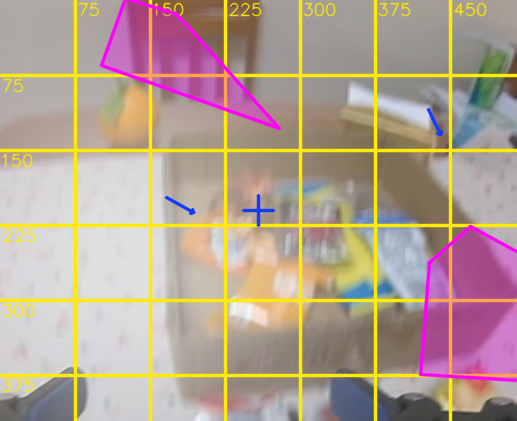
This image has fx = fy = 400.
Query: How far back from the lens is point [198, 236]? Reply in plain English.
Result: Seen from the camera, point [198, 236] lies at a depth of 32.8 centimeters.
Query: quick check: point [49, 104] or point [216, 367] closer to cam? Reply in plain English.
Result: Out of point [49, 104] and point [216, 367], closest to the camera is point [216, 367].
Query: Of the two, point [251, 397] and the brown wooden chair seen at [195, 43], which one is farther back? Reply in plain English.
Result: Between point [251, 397] and the brown wooden chair seen at [195, 43], the one lying at greater depth is the brown wooden chair seen at [195, 43].
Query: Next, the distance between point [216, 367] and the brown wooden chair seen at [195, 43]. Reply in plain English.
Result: Between point [216, 367] and the brown wooden chair seen at [195, 43], the distance is 109.7 centimeters.
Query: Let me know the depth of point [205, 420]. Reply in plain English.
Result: Measured from the camera, point [205, 420] is 22.2 centimeters away.
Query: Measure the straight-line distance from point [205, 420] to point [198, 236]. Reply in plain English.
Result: The actual distance between point [205, 420] and point [198, 236] is close to 15.2 centimeters.
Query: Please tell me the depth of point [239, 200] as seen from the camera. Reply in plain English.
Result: Point [239, 200] is at a depth of 36.7 centimeters.
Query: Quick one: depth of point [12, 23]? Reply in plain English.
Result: The depth at point [12, 23] is 97.5 centimeters.
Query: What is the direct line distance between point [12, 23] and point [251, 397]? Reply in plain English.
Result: As the crow flies, point [12, 23] to point [251, 397] is 125.6 centimeters.
